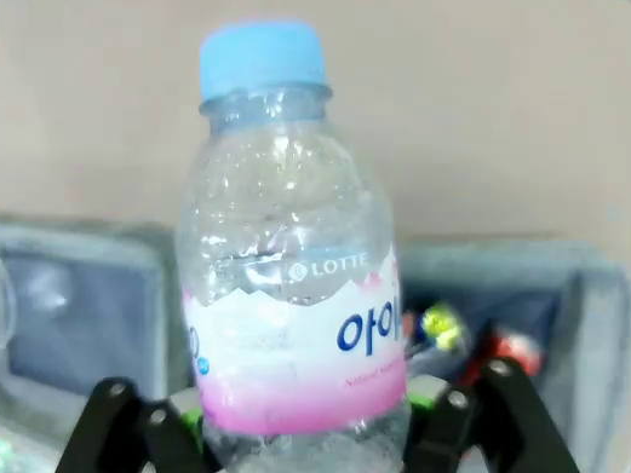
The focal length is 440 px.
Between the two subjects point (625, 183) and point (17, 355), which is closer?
point (625, 183)

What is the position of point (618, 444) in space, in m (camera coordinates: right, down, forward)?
(0.323, 0.220, 0.354)

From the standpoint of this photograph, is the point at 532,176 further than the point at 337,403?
Yes

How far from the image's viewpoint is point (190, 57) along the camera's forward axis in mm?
377

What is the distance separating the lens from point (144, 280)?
0.39 m

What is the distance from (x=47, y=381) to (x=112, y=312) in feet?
0.44

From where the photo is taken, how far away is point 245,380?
98 mm

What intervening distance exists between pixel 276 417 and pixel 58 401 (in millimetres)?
444

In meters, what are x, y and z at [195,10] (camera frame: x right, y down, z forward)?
(-0.111, -0.214, 0.373)

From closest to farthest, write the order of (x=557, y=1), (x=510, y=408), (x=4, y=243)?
(x=510, y=408)
(x=557, y=1)
(x=4, y=243)

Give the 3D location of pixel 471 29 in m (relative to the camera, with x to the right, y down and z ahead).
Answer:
(0.139, -0.181, 0.347)

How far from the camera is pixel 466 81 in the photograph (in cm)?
35.2

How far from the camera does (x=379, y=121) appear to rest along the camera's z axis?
364 millimetres

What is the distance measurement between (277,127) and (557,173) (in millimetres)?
328

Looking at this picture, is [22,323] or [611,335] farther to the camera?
[22,323]

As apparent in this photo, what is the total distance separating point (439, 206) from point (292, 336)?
0.957 feet

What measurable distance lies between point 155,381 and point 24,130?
30.4cm

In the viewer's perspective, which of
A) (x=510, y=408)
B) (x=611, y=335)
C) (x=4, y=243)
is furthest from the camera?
(x=4, y=243)

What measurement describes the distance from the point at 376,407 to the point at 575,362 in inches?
11.22

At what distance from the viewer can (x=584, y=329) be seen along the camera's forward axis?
0.975 feet

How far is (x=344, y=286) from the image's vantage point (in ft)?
0.33

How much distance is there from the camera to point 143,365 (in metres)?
0.40

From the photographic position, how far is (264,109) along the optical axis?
0.364 ft
